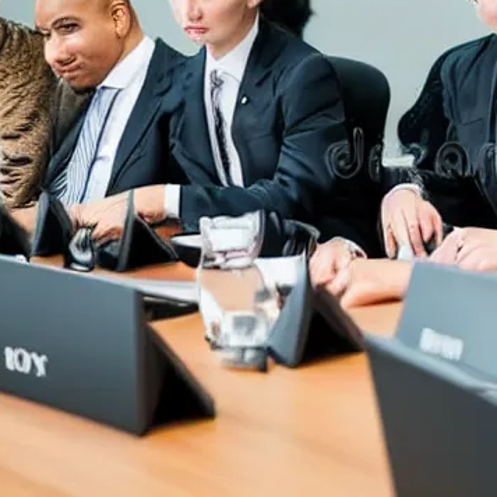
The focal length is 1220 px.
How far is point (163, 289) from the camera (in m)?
1.890
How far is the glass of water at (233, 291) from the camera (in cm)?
167.9
